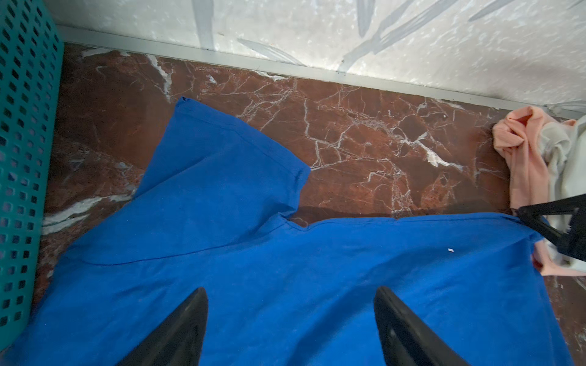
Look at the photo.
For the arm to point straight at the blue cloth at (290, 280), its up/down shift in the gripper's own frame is 10.1 centimeters down.
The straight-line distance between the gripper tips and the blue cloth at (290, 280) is 13.8 centimeters.
